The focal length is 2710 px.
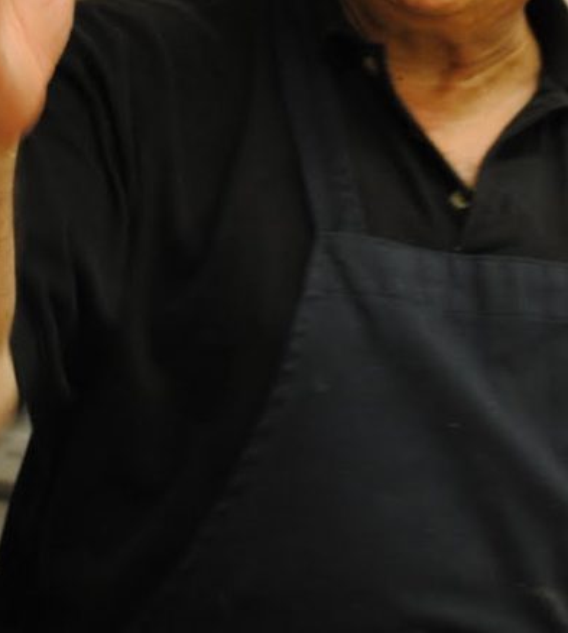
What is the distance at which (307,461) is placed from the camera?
146cm

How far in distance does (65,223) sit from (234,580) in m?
0.21

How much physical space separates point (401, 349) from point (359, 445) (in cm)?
6

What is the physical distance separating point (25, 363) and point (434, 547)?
0.83 ft

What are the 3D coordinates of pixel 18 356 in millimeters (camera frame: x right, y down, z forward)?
(-134, 20, 1374)

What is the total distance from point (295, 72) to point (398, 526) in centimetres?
27

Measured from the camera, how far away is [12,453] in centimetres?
274

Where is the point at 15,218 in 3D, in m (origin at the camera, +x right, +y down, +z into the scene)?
(-0.14, -0.05, 1.38)

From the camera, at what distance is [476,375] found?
151 cm

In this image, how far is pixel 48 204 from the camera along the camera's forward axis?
142 cm

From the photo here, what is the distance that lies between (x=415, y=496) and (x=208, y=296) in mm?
156

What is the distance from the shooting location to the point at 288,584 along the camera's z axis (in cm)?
146

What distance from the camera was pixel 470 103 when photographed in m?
1.57

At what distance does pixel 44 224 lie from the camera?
1.41 meters

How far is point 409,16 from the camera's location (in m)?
1.52

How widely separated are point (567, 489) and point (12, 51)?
0.48 metres

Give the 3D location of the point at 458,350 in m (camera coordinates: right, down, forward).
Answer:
(0.10, 0.02, 1.51)

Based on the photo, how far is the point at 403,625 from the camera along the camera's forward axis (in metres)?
1.47
